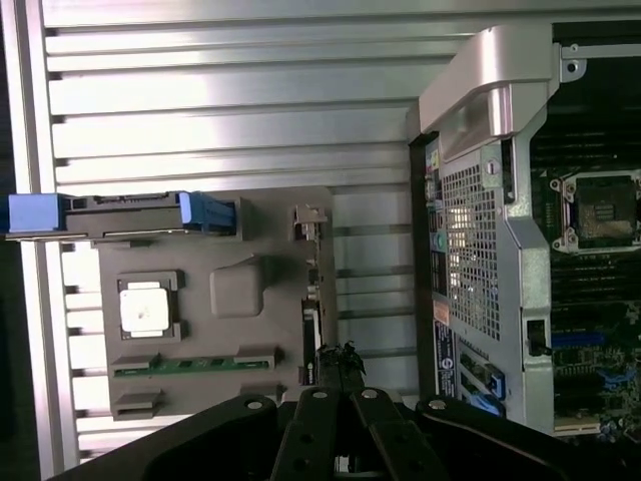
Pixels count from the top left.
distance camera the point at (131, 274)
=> Roughly 35.5 cm.
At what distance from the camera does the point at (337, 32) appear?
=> That's 36.8 cm.
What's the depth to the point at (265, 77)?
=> Depth: 36.9 cm.
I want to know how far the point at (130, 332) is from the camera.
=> The camera is 35.3 cm from the point at (130, 332).
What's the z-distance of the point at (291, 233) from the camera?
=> 33.1 cm.
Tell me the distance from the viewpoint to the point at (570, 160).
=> Its depth is about 35.9 cm.
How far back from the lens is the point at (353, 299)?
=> Roughly 38.1 cm.
